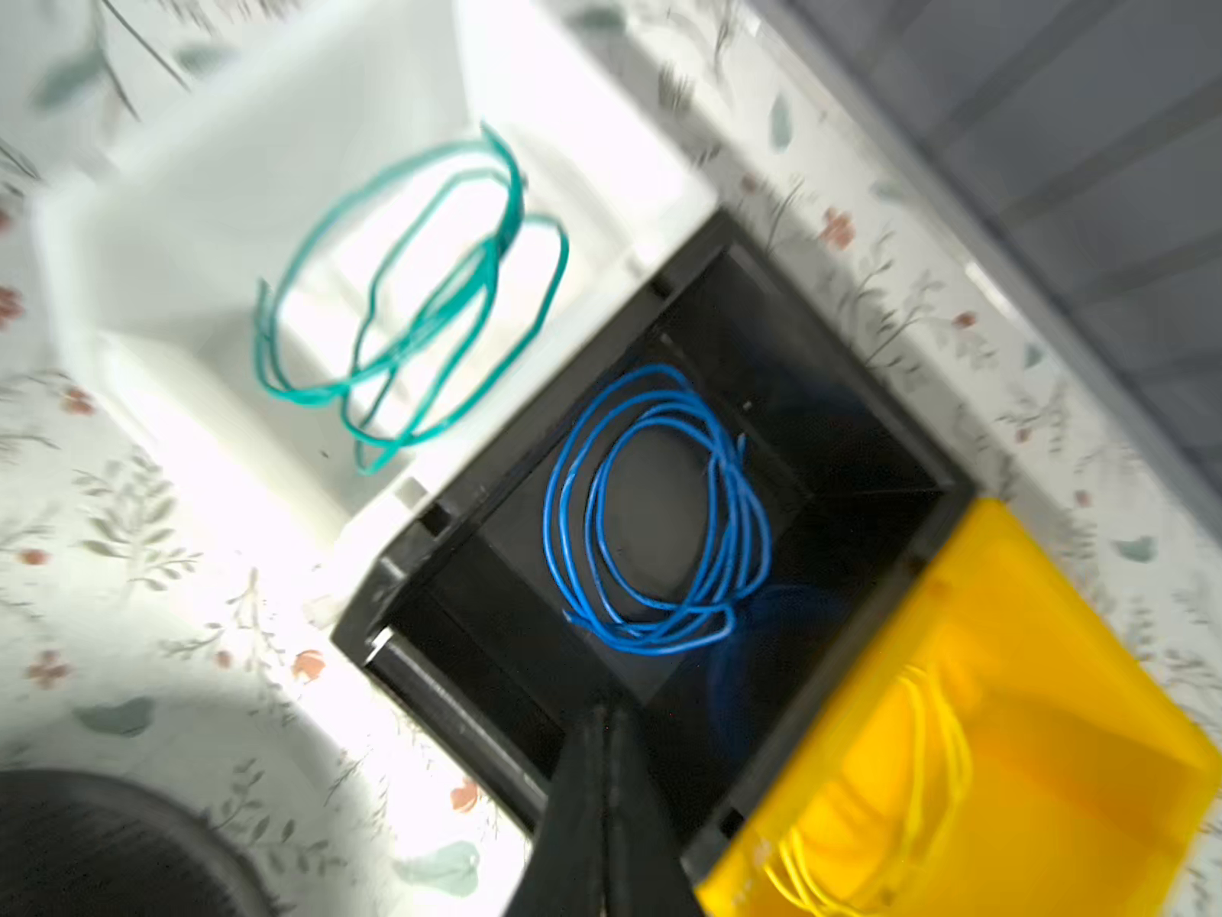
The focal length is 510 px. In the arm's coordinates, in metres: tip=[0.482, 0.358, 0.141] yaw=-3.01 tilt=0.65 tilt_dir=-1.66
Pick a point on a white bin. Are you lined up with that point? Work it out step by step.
White bin: at (386, 78)
Where the gripper would land if lowered straight down: (554, 627)
Offset right in the picture: about -0.061 m
Offset up in the picture: about 0.173 m
Picture right, in the arm's axes = (cos(yaw), sin(yaw)) = (cos(-3.01), sin(-3.01)) = (-0.991, -0.131)
Picture up, in the arm's axes = (-sin(yaw), cos(yaw)) = (0.131, -0.991)
Move = offset right * picture right + offset up * picture up = -0.061 * (-0.991, -0.131) + 0.173 * (0.131, -0.991) = (0.083, -0.163) m
Goal = tip + move = (0.482, 0.358) + (0.083, -0.163) = (0.565, 0.195) m
Length of the move = sqrt(0.083^2 + (-0.163)^2) = 0.183 m
Lined up (within 0.02 m)? 0.183 >= 0.02, so no
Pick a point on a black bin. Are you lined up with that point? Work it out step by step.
Black bin: at (457, 628)
Where the gripper would land if lowered straight down: (554, 627)
Offset right in the picture: about -0.037 m
Offset up in the picture: about 0.002 m
Picture right, in the arm's axes = (cos(yaw), sin(yaw)) = (cos(-3.01), sin(-3.01)) = (-0.991, -0.131)
Picture up, in the arm's axes = (-sin(yaw), cos(yaw)) = (0.131, -0.991)
Move = offset right * picture right + offset up * picture up = -0.037 * (-0.991, -0.131) + 0.002 * (0.131, -0.991) = (0.037, 0.003) m
Goal = tip + move = (0.482, 0.358) + (0.037, 0.003) = (0.519, 0.361) m
Length of the move = sqrt(0.037^2 + 0.003^2) = 0.037 m
Lined up (within 0.02 m)? 0.037 >= 0.02, so no
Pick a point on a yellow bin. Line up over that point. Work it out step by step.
Yellow bin: at (1099, 775)
Where the gripper would land if lowered straight down: (554, 627)
Offset right in the picture: about 0.197 m
Offset up in the picture: about -0.047 m
Picture right, in the arm's axes = (cos(yaw), sin(yaw)) = (cos(-3.01), sin(-3.01)) = (-0.991, -0.131)
Picture up, in the arm's axes = (-sin(yaw), cos(yaw)) = (0.131, -0.991)
Move = offset right * picture right + offset up * picture up = 0.197 * (-0.991, -0.131) + (-0.047) * (0.131, -0.991) = (-0.201, 0.021) m
Goal = tip + move = (0.482, 0.358) + (-0.201, 0.021) = (0.281, 0.379) m
Length of the move = sqrt((-0.201)^2 + 0.021^2) = 0.202 m
Already lined up (within 0.02 m)? 0.202 >= 0.02, so no
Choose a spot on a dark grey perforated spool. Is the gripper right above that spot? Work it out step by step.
Dark grey perforated spool: at (19, 842)
Where the gripper would land if lowered straight down: (554, 627)
Offset right in the picture: about -0.181 m
Offset up in the picture: about -0.061 m
Picture right, in the arm's axes = (cos(yaw), sin(yaw)) = (cos(-3.01), sin(-3.01)) = (-0.991, -0.131)
Picture up, in the arm's axes = (-sin(yaw), cos(yaw)) = (0.131, -0.991)
Move = offset right * picture right + offset up * picture up = -0.181 * (-0.991, -0.131) + (-0.061) * (0.131, -0.991) = (0.171, 0.084) m
Goal = tip + move = (0.482, 0.358) + (0.171, 0.084) = (0.653, 0.442) m
Length of the move = sqrt(0.171^2 + 0.084^2) = 0.191 m
Lined up (within 0.02 m)? 0.191 >= 0.02, so no
